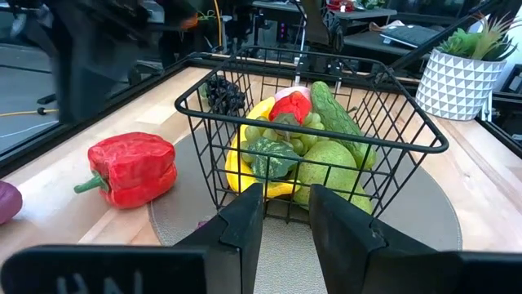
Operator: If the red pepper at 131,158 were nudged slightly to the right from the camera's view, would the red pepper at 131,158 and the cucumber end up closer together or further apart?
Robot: Closer together
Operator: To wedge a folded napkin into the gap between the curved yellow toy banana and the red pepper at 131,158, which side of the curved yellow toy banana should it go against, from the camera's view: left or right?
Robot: Left
